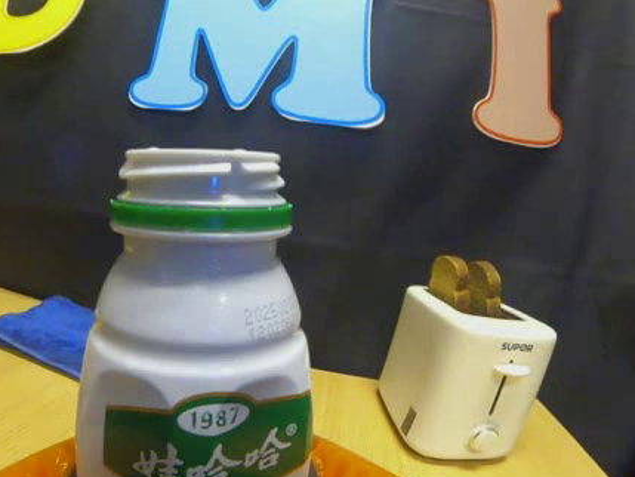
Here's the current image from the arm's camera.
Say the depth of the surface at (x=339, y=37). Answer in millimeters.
591
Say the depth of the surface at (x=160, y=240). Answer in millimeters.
84
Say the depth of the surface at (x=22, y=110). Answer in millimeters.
609
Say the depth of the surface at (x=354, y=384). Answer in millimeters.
632
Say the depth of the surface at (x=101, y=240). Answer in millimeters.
633
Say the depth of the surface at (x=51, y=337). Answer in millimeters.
478
